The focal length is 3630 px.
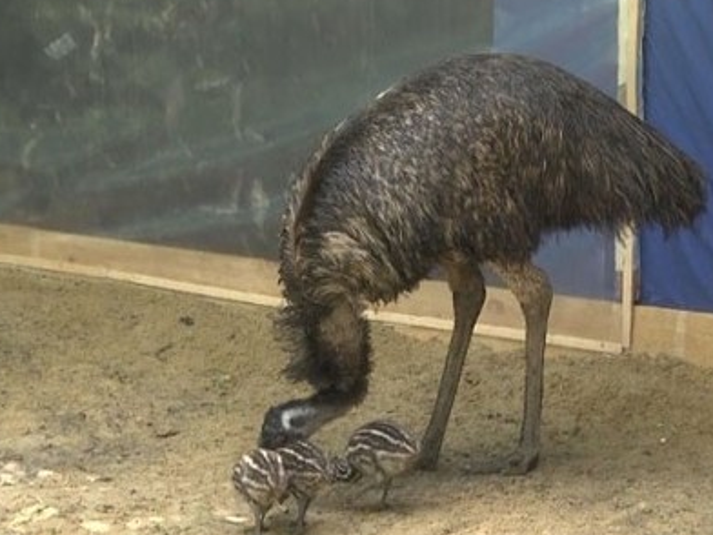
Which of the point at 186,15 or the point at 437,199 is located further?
the point at 186,15

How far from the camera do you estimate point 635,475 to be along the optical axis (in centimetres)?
1184

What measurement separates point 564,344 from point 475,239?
2.90 metres

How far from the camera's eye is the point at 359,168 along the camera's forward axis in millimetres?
11338

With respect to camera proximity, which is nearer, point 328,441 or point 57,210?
point 328,441

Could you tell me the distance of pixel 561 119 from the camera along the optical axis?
11.6 m

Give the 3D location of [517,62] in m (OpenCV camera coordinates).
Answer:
(0.52, -0.67, 11.80)

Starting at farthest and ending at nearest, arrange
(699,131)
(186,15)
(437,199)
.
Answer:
(186,15), (699,131), (437,199)

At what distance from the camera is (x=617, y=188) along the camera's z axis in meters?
11.7

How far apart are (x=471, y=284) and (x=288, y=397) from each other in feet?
6.90

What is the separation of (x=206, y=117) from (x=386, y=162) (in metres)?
4.92

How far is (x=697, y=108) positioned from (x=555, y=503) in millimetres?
2508

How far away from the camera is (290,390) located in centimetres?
1417

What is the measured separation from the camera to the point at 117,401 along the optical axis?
45.9 feet

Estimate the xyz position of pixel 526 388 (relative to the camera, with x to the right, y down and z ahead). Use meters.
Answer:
(0.56, 0.40, 11.91)

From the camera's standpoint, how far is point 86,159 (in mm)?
17076

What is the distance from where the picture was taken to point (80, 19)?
1675 centimetres

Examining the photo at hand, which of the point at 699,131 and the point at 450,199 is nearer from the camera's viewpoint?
the point at 450,199

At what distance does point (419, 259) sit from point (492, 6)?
306 centimetres

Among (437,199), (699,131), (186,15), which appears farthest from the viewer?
(186,15)

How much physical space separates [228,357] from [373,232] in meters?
3.85

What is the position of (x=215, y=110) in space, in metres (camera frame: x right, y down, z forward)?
(-0.62, -0.69, 16.06)

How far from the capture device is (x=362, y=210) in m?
11.2
